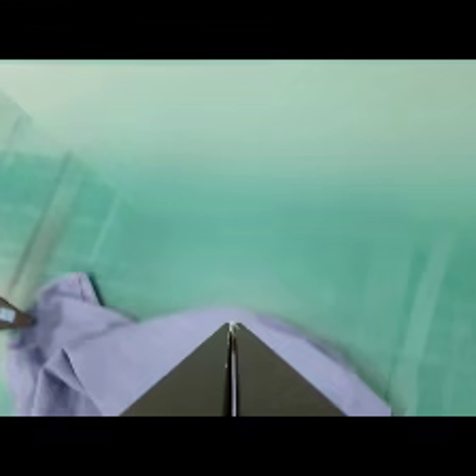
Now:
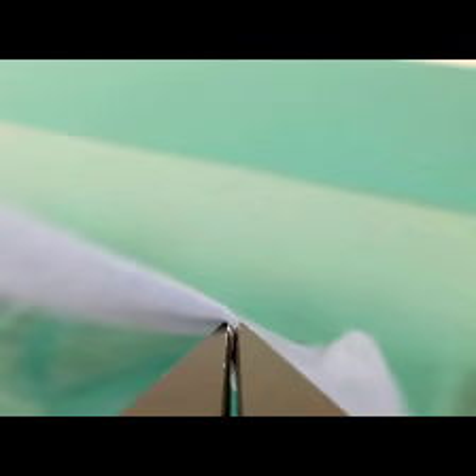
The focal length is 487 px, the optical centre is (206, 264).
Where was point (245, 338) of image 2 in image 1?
on the gripper
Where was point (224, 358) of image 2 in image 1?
on the gripper
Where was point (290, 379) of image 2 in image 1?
on the gripper
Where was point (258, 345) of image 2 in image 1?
on the gripper
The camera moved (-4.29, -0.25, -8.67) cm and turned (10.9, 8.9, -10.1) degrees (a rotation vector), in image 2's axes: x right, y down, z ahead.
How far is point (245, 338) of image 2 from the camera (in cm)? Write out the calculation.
In image 1: it moves with the camera, so can't triangulate
Depth by eye: about 14.9 cm
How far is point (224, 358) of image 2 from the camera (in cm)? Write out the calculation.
In image 1: it moves with the camera, so can't triangulate
Depth by eye: about 13.8 cm
